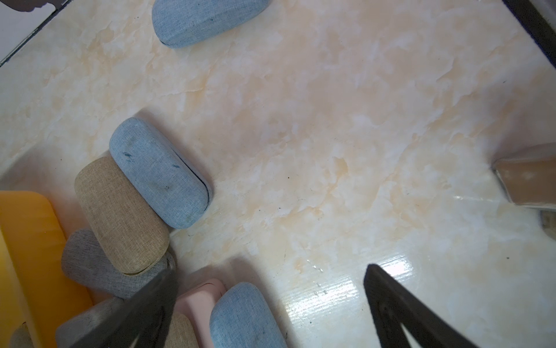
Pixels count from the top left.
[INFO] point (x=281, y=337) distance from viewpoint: 19.8 centimetres
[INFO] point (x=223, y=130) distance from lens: 26.1 centimetres
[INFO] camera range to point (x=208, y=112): 26.8 centimetres
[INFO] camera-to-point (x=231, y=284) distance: 24.1 centimetres
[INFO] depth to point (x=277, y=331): 19.5 centimetres
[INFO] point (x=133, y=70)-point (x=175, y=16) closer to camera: point (x=175, y=16)
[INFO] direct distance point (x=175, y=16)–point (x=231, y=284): 31.9 centimetres
